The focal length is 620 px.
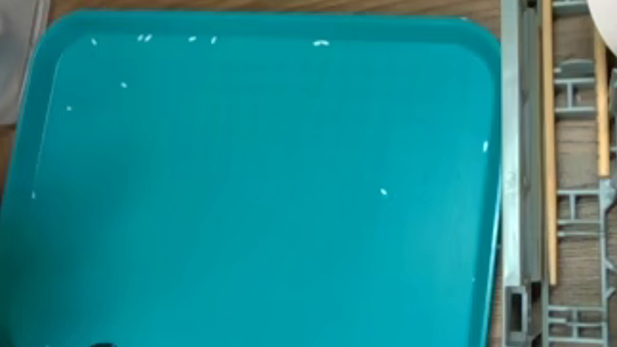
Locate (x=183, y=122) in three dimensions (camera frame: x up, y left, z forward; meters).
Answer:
(0.040, 0.095, 0.514)

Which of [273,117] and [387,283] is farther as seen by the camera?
[273,117]

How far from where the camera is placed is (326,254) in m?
0.45

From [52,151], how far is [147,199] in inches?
4.26

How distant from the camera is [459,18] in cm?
42.8

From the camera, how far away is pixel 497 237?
0.39m

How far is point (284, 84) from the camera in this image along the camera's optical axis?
0.48 metres

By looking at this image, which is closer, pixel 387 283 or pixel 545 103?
pixel 545 103

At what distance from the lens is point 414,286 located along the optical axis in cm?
41.4

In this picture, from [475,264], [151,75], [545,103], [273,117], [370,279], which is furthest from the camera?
[151,75]

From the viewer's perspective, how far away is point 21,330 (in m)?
0.56

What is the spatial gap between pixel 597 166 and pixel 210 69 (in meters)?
0.30

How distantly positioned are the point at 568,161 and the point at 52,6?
1.551 feet

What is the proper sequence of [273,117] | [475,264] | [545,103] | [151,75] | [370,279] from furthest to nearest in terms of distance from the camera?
[151,75] > [273,117] > [370,279] > [475,264] > [545,103]

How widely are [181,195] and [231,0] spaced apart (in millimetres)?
160

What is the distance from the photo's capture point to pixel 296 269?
45.4cm

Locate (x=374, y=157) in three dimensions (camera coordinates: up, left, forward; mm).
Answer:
(12, -48, 440)

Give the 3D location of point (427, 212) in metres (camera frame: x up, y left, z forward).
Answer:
(-0.027, -0.082, 0.417)

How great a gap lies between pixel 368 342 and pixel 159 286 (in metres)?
0.17

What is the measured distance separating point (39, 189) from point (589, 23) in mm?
462

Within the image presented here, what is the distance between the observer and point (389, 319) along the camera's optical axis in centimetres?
41.9

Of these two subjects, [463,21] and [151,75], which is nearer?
[463,21]

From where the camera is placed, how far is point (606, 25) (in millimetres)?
293
